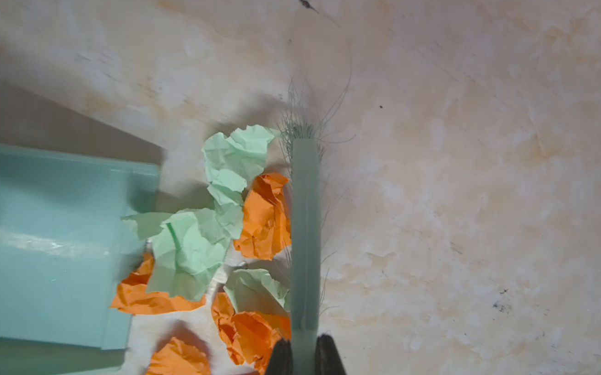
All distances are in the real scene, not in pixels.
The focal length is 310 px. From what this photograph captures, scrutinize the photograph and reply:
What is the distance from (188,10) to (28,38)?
8.8cm

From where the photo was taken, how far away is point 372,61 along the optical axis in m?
0.222

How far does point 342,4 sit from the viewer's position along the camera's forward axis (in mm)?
207

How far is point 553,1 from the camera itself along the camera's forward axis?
244 millimetres

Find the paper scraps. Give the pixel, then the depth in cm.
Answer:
[190, 250], 21.1 cm

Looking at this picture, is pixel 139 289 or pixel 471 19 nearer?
pixel 139 289

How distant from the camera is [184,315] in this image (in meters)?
0.237

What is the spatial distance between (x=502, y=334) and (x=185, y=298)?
12.68 inches

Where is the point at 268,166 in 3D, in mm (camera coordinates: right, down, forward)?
(-24, -15, 222)

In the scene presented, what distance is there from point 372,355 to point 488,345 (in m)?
0.135

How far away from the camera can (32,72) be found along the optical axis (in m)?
0.177

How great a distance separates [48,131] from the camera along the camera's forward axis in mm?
186

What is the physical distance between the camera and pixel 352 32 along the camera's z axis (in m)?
0.213

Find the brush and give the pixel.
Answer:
[305,227]

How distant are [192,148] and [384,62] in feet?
0.487

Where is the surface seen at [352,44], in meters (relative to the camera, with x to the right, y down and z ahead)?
(0.036, -0.095, 0.215)

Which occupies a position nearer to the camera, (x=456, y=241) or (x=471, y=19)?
(x=471, y=19)

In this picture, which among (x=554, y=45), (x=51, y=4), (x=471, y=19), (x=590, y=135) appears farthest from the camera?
(x=590, y=135)

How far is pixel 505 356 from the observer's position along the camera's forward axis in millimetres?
338
